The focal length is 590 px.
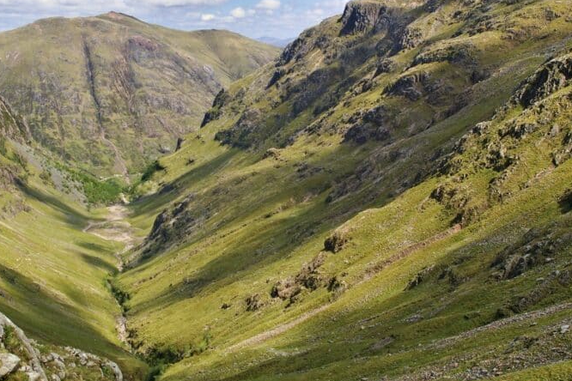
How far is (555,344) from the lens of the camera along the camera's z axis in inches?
2256

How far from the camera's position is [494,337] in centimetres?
7013

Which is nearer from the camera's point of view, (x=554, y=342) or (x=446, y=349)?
(x=554, y=342)

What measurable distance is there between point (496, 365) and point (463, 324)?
2345cm

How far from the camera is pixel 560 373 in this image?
4818 cm

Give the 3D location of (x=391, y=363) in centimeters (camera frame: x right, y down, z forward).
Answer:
(1322, 2208, 7890)

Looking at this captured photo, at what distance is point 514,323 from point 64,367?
51823mm

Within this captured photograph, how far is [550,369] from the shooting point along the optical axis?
49.6 meters

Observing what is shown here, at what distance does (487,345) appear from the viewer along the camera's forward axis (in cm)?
6837

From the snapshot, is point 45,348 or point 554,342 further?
point 45,348

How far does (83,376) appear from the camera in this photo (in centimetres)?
7056

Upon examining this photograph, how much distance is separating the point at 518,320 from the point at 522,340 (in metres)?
11.5

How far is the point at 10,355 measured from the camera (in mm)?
45889

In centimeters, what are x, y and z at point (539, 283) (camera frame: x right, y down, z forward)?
(3228, 1183, 8064)

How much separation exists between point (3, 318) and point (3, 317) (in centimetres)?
77

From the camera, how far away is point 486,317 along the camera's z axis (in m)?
81.0

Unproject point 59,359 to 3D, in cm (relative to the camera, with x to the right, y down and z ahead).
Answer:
(-2568, 1920, 6576)

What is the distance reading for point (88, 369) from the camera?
242ft

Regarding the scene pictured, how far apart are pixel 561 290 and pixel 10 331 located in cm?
6275

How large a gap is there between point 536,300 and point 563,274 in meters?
4.97
